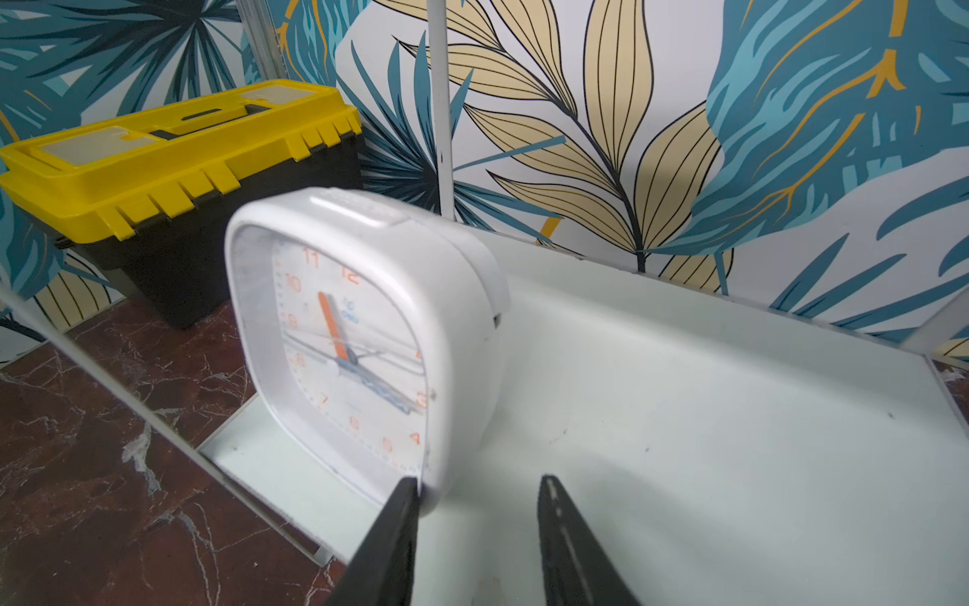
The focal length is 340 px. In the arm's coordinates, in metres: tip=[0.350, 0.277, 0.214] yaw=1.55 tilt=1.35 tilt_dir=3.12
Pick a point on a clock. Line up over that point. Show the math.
Clock: at (409, 268)
Where the gripper would land: (477, 540)
Offset right in the image ≈ -0.016 m
Offset up in the image ≈ 0.024 m
Image right, in the arm's axes = (cos(yaw), sin(yaw)) = (cos(1.55), sin(1.55)) = (0.021, 1.000)
Image up, in the arm's axes = (-sin(yaw), cos(yaw)) = (-1.000, 0.021)
Move = offset right × image right + offset up × image up = -0.016 × (0.021, 1.000) + 0.024 × (-1.000, 0.021) = (-0.024, -0.015) m
Target = tip + move = (0.350, 0.277) + (-0.024, -0.015) = (0.326, 0.262) m
Distance to move = √((-0.024)² + (-0.015)²) = 0.028 m
Lined up before the move (within 0.02 m)? 0.028 ≥ 0.02, so no
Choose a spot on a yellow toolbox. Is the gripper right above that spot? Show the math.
Yellow toolbox: at (136, 186)
Where the gripper would land: (477, 540)
Offset right in the image ≈ -0.330 m
Offset up in the image ≈ 0.271 m
Image right, in the arm's axes = (cos(yaw), sin(yaw)) = (cos(1.55), sin(1.55)) = (0.021, 1.000)
Image up, in the arm's axes = (-sin(yaw), cos(yaw)) = (-1.000, 0.021)
Move = offset right × image right + offset up × image up = -0.330 × (0.021, 1.000) + 0.271 × (-1.000, 0.021) = (-0.278, -0.324) m
Target = tip + move = (0.350, 0.277) + (-0.278, -0.324) = (0.072, -0.047) m
Distance to move = √((-0.278)² + (-0.324)²) = 0.427 m
Lined up (within 0.02 m)? 0.427 ≥ 0.02, so no
